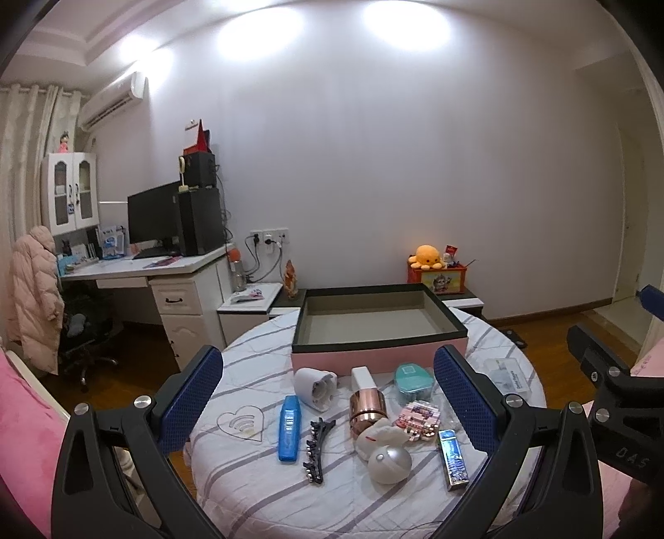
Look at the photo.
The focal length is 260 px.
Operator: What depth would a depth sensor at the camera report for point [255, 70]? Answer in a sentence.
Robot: It's 1257 mm away.
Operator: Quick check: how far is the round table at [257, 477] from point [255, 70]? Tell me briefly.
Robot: Roughly 1934 mm in a straight line.
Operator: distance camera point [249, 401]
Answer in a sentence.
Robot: Its depth is about 323 mm.
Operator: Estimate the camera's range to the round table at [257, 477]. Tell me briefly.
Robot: About 203 mm from the camera.
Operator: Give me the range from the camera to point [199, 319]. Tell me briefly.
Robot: 1176 mm.
